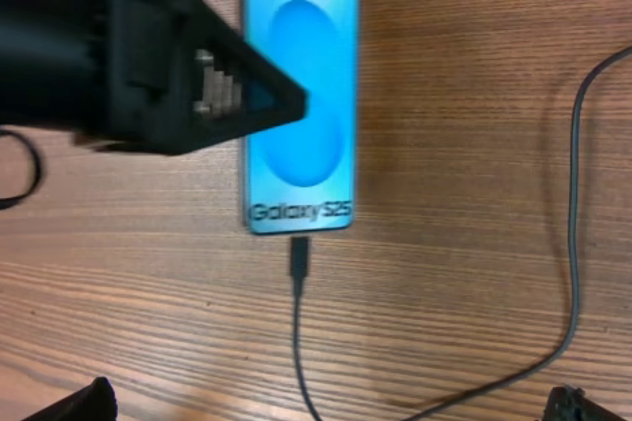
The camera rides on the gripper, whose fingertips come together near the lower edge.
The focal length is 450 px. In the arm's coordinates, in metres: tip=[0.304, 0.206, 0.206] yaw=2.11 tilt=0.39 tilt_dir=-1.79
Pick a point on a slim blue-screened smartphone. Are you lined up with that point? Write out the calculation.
Slim blue-screened smartphone: pixel (301, 32)
Spot straight below the gripper: (421, 246)
Offset right in the picture ≈ -0.058 m
Offset up in the picture ≈ 0.121 m
Picture right, in the arm's axes = (cos(yaw), sin(yaw)) = (cos(2.11), sin(2.11)) = (-0.513, 0.858)
Picture up, in the arm's axes = (-sin(yaw), cos(yaw)) = (-0.858, -0.513)
Move = offset right × picture right + offset up × picture up = -0.058 × (-0.513, 0.858) + 0.121 × (-0.858, -0.513) = (-0.074, -0.112) m
Target = tip + move = (0.304, 0.206) + (-0.074, -0.112) = (0.230, 0.094) m
Distance to move = √((-0.074)² + (-0.112)²) = 0.134 m
Lined up (within 0.02 m)? 0.134 ≥ 0.02, so no
